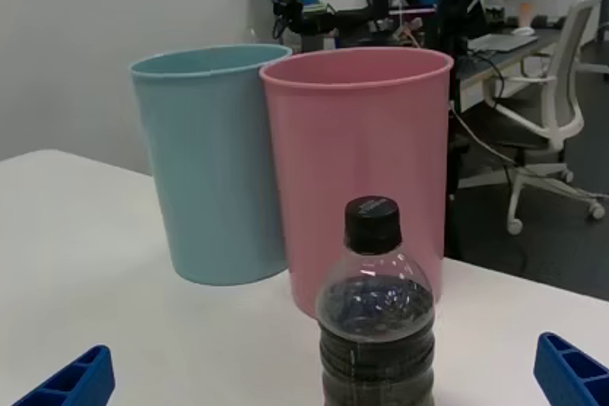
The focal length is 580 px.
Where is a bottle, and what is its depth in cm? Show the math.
Pixel: (376, 365)
Edge pixels: (320, 345), (434, 345)
Span in the image = 434 - 320 = 114 px
Actual span ~ 6.5 cm
Distance from the camera = focal length * actual span / span in the image = 580 * 6.5 / 114 = 33.1 cm
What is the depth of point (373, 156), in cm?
44.1
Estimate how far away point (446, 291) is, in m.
0.558
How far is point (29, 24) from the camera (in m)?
1.538
